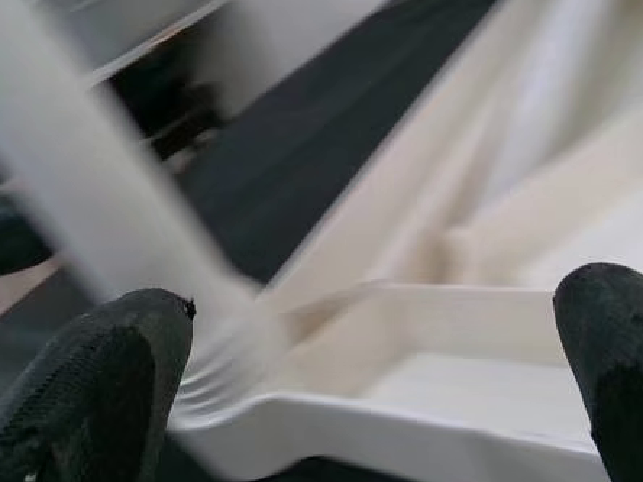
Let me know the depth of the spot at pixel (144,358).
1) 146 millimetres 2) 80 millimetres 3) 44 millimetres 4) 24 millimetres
2
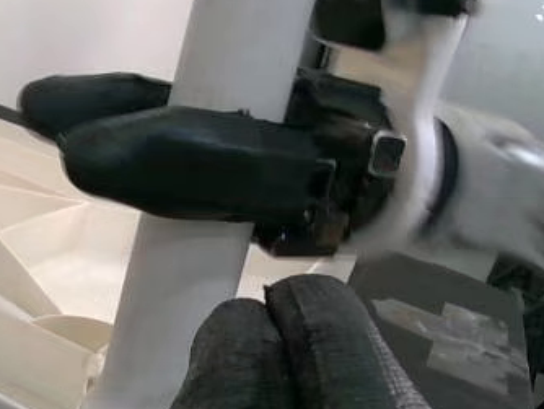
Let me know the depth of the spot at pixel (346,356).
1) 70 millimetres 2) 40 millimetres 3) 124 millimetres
1
